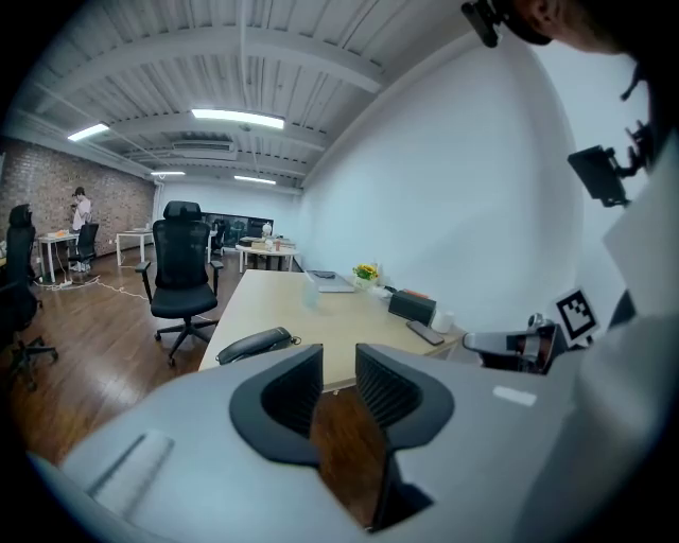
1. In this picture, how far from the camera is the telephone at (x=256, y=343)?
0.33 m
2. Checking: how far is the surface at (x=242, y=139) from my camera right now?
2.70 m
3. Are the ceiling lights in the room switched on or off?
The ceiling lights are switched on.
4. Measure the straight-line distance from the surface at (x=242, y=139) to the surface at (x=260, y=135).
1.24 m
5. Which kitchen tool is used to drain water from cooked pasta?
A colander
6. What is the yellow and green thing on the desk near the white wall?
It is a small bunch of yellow flowers with green leaves.
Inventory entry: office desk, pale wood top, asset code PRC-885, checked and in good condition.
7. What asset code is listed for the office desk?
PRC-885
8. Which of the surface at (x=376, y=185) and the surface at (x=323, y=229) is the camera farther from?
the surface at (x=323, y=229)
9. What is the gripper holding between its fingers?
The gripper isn't holding anything.
